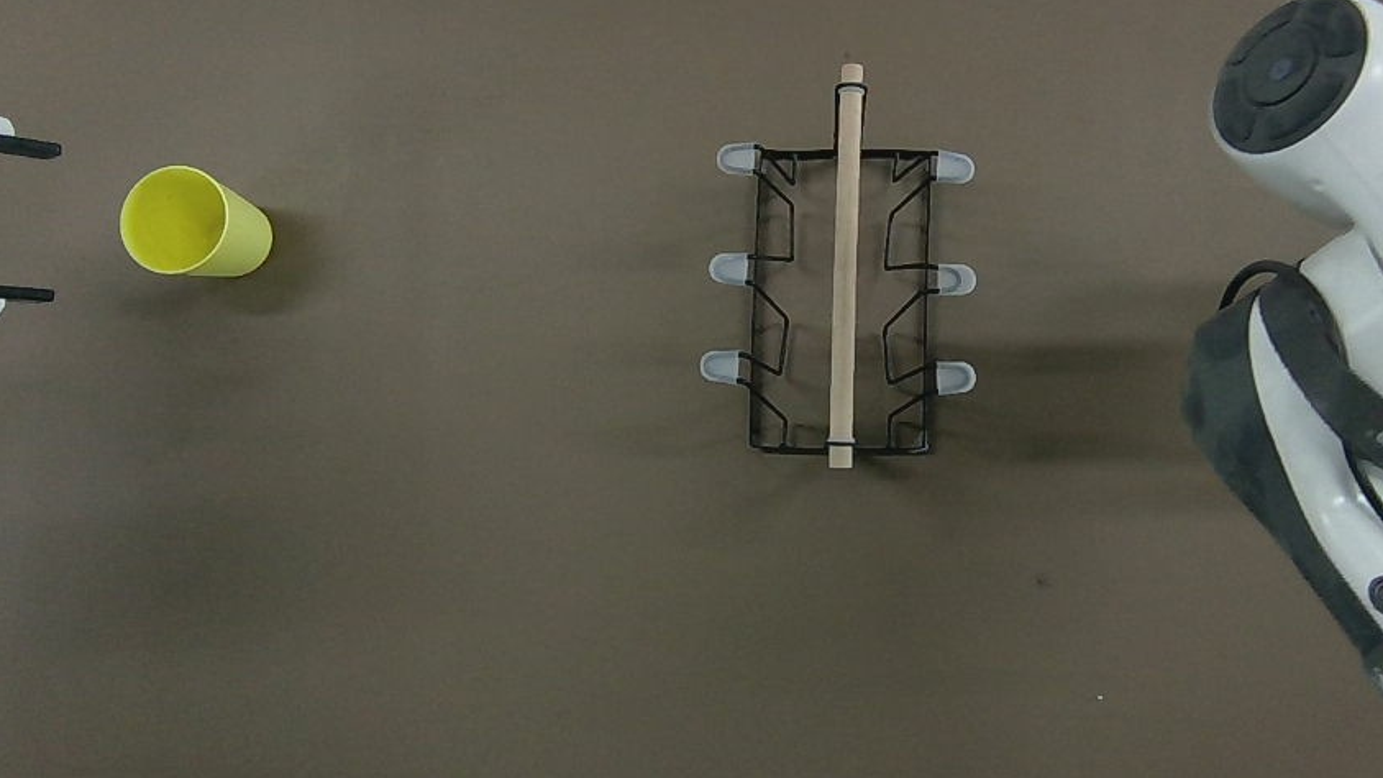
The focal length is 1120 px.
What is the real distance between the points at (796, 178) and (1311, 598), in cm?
49.7
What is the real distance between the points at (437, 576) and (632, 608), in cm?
14.8
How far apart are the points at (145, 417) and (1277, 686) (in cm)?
86.3
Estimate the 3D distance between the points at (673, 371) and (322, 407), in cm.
26.3
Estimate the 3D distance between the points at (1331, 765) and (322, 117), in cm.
90.0
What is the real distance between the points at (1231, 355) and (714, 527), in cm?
47.6
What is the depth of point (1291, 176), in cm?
44.6
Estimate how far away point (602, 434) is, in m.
0.846
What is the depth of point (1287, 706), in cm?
81.9
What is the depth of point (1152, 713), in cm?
81.8
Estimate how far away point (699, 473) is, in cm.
84.4
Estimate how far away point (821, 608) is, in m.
0.835
